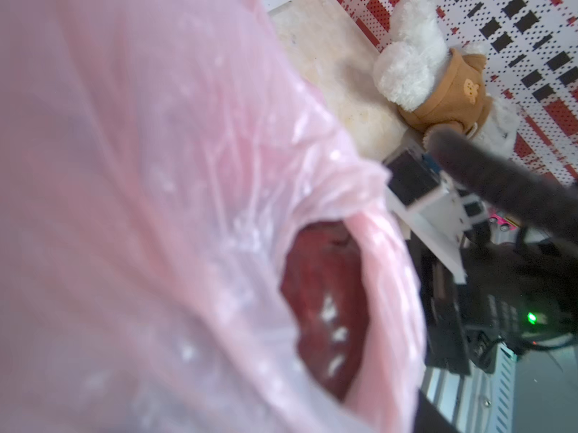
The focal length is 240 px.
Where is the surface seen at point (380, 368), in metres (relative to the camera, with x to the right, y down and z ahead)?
(0.028, 0.044, 0.077)

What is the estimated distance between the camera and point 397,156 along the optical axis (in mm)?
164

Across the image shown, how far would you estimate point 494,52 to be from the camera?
434mm

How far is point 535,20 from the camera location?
1.289ft

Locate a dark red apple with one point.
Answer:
[320, 300]

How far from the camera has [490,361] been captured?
315mm

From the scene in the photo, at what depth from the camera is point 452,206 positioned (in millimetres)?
170

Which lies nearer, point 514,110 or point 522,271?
point 522,271

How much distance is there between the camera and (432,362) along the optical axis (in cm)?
18.1

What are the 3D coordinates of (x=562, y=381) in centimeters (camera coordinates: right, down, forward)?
(40.4, 22.9, 38.2)

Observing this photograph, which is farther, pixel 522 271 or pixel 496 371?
pixel 496 371

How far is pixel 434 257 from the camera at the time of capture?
0.20 m

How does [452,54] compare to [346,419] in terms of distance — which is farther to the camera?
[452,54]

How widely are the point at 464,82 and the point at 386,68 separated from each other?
13.9 cm

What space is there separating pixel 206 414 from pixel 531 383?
468 mm

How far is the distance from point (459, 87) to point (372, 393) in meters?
0.46

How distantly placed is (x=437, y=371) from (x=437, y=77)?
1.246 feet

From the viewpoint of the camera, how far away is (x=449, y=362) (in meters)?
0.17
